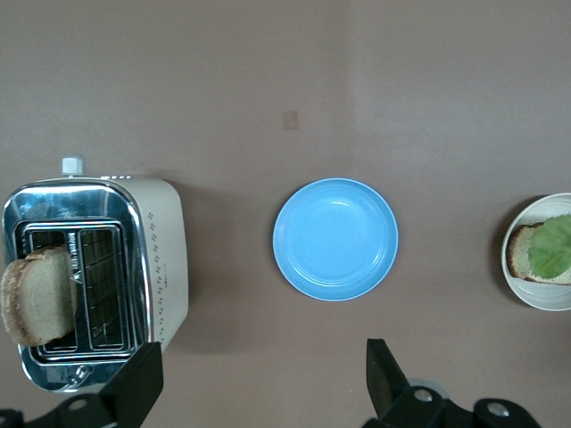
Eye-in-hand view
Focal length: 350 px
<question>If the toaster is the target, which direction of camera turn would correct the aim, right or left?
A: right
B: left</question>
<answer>B</answer>
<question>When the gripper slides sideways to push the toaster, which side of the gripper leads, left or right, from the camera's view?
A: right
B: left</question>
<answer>B</answer>
